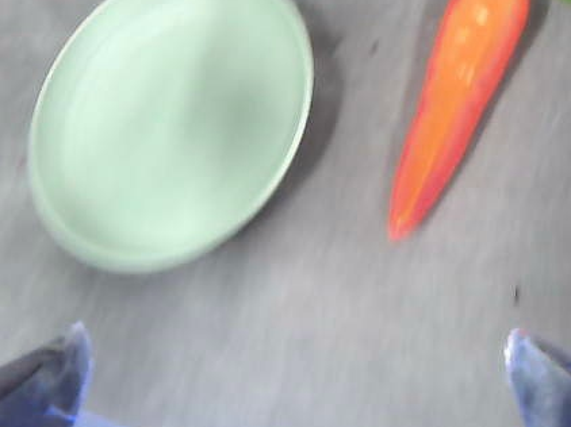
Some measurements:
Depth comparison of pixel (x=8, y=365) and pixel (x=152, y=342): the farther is pixel (x=152, y=342).
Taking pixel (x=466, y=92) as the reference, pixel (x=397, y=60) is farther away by 2.1 inches.
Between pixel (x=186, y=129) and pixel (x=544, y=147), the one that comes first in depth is pixel (x=544, y=147).
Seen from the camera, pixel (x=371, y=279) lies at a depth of 12.8 inches.
